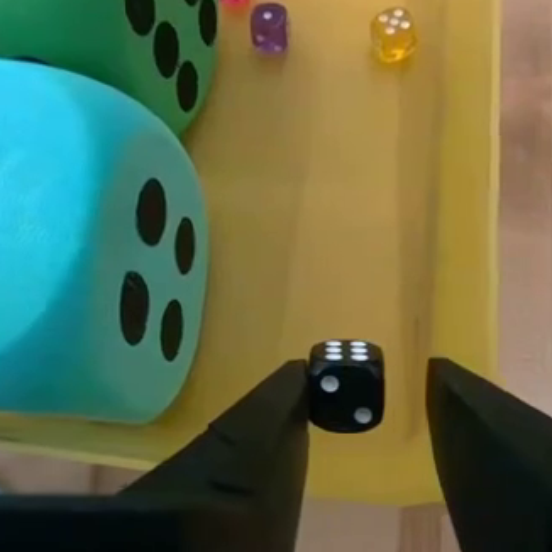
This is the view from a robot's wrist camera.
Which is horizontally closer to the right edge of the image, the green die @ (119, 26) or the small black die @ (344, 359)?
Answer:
The small black die.
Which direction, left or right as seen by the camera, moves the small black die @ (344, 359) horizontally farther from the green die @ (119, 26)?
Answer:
Right.
